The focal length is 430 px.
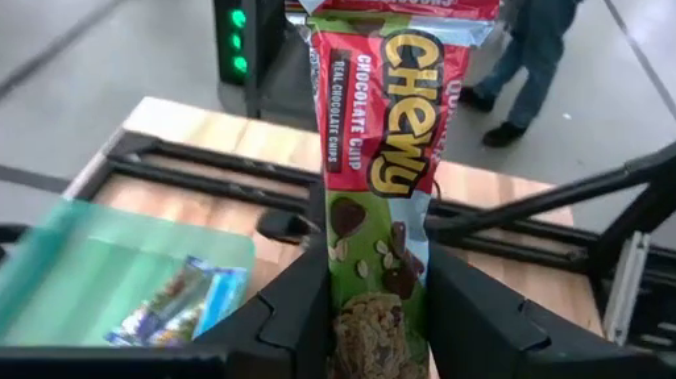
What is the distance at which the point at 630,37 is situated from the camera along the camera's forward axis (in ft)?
10.869

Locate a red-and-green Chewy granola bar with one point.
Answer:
[380, 108]

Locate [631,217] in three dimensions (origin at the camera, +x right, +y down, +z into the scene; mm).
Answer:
(380, 37, 541)

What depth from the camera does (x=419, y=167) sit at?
8.7cm

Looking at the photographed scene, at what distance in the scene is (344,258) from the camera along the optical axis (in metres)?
0.091

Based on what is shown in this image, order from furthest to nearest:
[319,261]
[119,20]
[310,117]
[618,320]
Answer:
[119,20], [310,117], [618,320], [319,261]

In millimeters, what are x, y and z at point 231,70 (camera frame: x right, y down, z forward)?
(-532, -595, 2136)

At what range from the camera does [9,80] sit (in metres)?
2.085

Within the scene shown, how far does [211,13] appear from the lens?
272.7 cm

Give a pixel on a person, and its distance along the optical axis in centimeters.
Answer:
[558, 17], 171.7 centimeters

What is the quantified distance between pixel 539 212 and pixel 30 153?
200.4 centimetres

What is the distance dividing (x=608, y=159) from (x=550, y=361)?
259.6cm

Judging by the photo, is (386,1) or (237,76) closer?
(386,1)

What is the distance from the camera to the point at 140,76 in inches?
87.92

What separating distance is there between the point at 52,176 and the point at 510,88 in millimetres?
2395

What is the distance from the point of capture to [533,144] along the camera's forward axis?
7.340ft

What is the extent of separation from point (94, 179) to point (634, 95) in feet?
10.380

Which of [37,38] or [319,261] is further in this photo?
[37,38]

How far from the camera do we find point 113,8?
2640 millimetres
